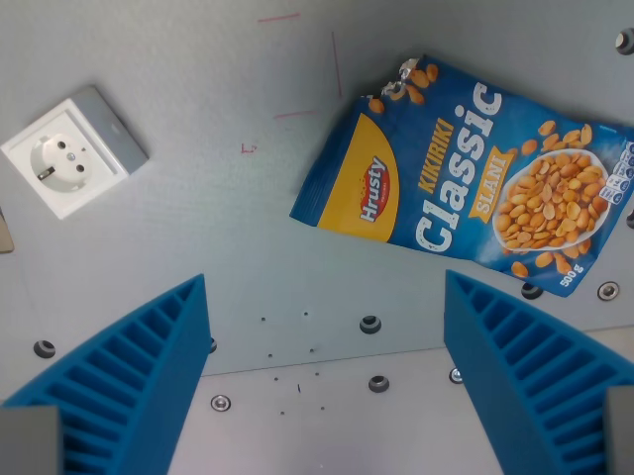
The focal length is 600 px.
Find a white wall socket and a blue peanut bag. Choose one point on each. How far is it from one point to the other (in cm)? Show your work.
White wall socket: pixel (71, 150), depth ≈ 42.2 cm
Blue peanut bag: pixel (466, 173), depth ≈ 43.3 cm
Offset in the image plane ≈ 27.9 cm
Depth offset = 43.3 - 42.2 = 1.1 cm
Straight-line distance = √(offset in the image plane² + depth offset²) = √(27.9² + 1.1²) = 27.9 cm
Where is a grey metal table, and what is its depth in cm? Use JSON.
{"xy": [198, 228], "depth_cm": 47.7}
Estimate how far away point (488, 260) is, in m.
0.472
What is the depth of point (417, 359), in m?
0.533
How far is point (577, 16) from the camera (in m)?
0.414
